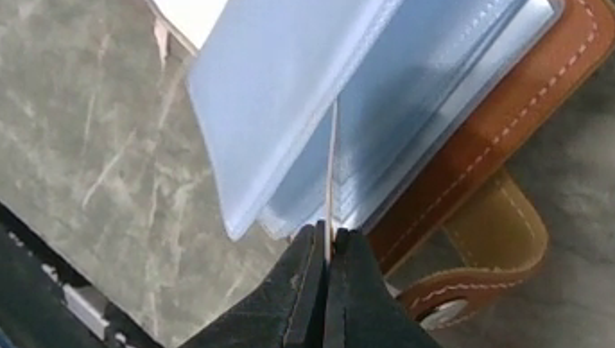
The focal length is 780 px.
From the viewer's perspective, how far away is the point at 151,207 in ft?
0.889

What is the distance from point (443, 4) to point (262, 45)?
0.155ft

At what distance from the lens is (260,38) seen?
0.584 ft

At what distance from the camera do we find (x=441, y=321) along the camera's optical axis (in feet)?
0.541

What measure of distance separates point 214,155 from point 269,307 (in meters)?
0.097

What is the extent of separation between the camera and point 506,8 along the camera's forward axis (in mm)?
141

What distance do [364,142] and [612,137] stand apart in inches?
2.00

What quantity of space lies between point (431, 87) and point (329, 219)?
34mm

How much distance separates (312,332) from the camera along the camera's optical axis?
93 millimetres

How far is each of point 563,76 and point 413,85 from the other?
30 millimetres

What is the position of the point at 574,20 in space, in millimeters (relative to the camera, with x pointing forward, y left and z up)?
(137, -49, 28)

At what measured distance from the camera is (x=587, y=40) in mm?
136

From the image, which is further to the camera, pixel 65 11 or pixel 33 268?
pixel 33 268

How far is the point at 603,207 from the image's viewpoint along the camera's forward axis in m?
0.156

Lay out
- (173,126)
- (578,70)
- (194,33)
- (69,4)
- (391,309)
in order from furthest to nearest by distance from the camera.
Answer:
(69,4) > (173,126) > (194,33) > (578,70) > (391,309)

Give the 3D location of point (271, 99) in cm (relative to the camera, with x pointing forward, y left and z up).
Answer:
(17.5, 0.8, 1.7)

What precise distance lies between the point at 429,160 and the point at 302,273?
0.059 metres

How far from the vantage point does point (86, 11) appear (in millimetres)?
270

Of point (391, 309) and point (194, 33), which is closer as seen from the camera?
point (391, 309)

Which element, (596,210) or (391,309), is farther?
(596,210)

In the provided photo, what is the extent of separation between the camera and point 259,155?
0.588 ft

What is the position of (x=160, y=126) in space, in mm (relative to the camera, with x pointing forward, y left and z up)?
(257, 47, 16)

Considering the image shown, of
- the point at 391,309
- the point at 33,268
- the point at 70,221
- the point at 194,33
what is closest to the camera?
the point at 391,309
